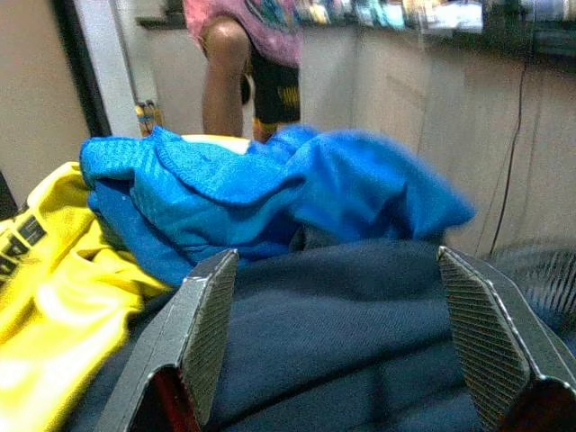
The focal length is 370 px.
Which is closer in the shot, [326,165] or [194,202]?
[194,202]

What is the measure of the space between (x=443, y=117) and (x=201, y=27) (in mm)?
741

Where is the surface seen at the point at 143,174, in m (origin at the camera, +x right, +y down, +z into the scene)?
(-0.084, -0.024, 0.209)

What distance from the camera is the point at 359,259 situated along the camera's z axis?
19.7cm

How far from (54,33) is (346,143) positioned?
79.7 centimetres

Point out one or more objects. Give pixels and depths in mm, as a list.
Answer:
- blue garment (235,189): 209 mm
- navy garment (359,332): 160 mm

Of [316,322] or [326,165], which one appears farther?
[326,165]

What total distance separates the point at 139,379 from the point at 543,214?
87.4 cm

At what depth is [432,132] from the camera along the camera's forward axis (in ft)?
3.945

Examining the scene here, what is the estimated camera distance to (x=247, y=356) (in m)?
0.155

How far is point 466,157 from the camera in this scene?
100.7cm

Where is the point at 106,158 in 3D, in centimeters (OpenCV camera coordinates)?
(-11.5, -3.6, 22.7)

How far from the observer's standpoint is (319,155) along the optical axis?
25.8cm

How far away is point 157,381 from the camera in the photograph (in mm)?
64

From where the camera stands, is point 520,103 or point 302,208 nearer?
point 302,208

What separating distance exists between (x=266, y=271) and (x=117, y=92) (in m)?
0.955

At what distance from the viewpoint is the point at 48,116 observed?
0.763m

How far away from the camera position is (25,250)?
214 mm
